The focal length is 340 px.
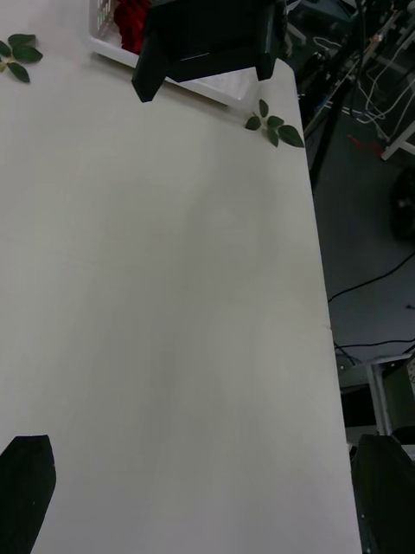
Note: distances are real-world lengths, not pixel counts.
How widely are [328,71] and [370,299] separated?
121.3 centimetres

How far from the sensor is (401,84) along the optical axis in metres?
3.37

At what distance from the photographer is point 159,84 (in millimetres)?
305

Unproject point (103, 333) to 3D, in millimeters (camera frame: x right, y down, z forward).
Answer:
(-119, 66, 394)

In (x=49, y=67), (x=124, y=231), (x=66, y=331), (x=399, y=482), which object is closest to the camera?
(x=399, y=482)

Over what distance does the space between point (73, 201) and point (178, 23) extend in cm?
27.2

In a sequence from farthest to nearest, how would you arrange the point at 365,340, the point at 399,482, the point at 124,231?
the point at 365,340 → the point at 124,231 → the point at 399,482

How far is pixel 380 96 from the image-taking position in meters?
3.32

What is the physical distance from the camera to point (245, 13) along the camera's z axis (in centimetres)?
27.7

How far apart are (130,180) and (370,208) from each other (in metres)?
2.12

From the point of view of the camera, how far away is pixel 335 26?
3961 mm

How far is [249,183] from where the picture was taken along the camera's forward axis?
64.0cm

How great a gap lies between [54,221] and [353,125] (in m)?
3.06

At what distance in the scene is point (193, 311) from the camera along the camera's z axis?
0.45 meters

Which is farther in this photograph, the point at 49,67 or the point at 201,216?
the point at 49,67

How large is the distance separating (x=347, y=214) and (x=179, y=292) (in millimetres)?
1950

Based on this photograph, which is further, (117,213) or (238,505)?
(117,213)

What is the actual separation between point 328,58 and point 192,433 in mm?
1078

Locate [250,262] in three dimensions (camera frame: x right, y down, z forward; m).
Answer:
(0.070, -0.023, 0.535)

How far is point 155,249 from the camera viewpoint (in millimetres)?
483

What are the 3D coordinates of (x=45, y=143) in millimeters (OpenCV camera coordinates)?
(-245, -205, 515)

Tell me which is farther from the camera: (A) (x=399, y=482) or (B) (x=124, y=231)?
(B) (x=124, y=231)

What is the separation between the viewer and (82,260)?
0.43m
